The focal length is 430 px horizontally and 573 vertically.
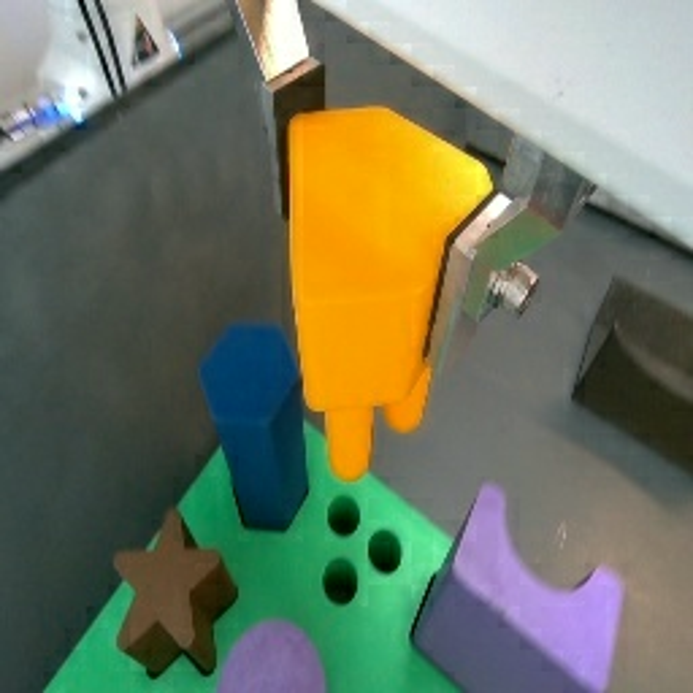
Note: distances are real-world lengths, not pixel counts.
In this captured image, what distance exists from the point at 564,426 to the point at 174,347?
0.331 meters

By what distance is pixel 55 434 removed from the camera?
0.864ft

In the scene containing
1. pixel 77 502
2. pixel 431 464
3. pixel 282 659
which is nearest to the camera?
pixel 282 659

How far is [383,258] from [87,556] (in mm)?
265

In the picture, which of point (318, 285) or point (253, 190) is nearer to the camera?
point (318, 285)

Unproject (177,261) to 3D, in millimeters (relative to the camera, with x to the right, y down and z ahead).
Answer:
(-121, -50, 317)

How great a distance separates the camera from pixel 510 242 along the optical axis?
99mm

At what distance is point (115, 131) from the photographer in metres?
0.293

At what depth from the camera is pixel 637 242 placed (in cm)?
49.1

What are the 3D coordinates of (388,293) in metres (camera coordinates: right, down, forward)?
(0.013, -0.010, 0.106)

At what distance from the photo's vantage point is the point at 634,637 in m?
0.294

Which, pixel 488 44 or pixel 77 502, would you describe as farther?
pixel 77 502

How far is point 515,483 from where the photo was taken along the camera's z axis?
0.347 meters

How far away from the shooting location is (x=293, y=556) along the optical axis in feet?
0.875

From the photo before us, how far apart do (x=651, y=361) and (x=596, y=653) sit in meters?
0.329

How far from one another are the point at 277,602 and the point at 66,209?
230 mm

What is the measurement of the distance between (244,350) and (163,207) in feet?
0.488

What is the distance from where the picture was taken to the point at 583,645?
15.4 cm

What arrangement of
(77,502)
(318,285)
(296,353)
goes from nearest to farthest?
(318,285)
(77,502)
(296,353)

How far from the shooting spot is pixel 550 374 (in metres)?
0.399

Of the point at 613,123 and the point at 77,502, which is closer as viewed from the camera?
the point at 613,123

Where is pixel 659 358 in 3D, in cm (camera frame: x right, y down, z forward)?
(30.6, 0.7, 40.0)

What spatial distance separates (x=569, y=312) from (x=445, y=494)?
8.46 inches
